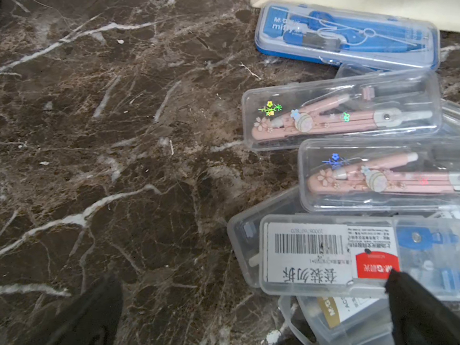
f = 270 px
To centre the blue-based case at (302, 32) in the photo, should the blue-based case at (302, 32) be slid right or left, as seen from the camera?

left

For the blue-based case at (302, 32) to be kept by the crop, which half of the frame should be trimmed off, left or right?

left

